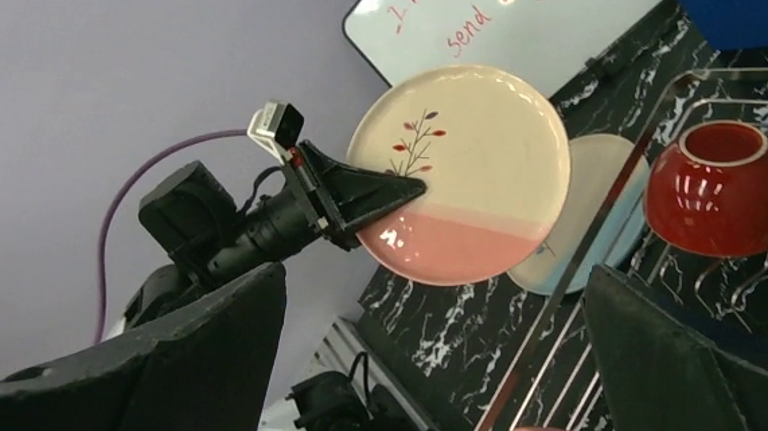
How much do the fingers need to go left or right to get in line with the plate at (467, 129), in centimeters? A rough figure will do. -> 3cm to the right
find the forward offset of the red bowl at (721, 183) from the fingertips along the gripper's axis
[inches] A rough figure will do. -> approx. 7in
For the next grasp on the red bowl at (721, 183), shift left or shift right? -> right
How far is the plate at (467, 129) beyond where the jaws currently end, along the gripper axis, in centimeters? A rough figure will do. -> approx. 28cm
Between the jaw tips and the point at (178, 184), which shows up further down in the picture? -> the jaw tips
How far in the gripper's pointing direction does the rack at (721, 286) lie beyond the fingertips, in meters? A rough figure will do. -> approx. 0.16m
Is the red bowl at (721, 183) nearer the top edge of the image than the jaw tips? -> yes
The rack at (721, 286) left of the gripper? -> no
